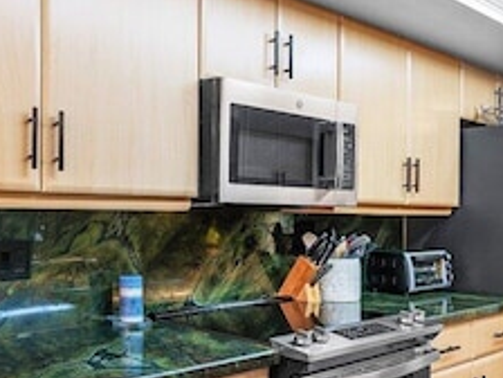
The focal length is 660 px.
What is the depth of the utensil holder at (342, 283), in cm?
285.2
